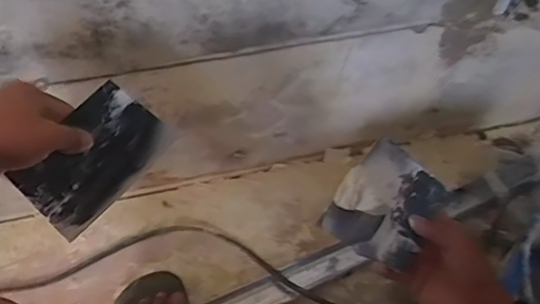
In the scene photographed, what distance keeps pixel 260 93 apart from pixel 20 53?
31.8 cm

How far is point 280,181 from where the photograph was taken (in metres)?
0.954

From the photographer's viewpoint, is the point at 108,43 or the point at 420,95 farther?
the point at 420,95

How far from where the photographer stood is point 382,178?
2.129ft

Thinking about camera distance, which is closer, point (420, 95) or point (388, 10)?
point (388, 10)

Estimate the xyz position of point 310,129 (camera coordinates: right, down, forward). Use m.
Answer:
(0.067, -0.037, 0.906)

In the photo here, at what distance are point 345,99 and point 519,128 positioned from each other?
44.9 centimetres

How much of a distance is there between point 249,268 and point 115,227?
0.231 metres

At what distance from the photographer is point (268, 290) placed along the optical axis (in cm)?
85.2

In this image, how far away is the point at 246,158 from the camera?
0.936m

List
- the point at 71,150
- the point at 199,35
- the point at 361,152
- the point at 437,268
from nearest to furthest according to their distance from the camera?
the point at 71,150
the point at 437,268
the point at 199,35
the point at 361,152

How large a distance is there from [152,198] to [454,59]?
1.759ft

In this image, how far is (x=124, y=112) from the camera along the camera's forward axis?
0.524 m

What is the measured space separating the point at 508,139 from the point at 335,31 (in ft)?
1.743

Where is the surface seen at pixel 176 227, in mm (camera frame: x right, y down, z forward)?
(-151, 122, 890)

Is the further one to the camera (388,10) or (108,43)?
(388,10)

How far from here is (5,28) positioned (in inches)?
22.90

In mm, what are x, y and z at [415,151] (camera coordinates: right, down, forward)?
(264, -1, 1008)

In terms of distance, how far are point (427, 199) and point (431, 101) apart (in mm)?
352

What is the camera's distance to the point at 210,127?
0.839 metres

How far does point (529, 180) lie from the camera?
3.264 feet

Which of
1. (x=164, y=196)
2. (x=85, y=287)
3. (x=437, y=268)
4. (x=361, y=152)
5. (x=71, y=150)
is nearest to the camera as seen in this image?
(x=71, y=150)

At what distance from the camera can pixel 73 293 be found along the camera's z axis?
32.90 inches
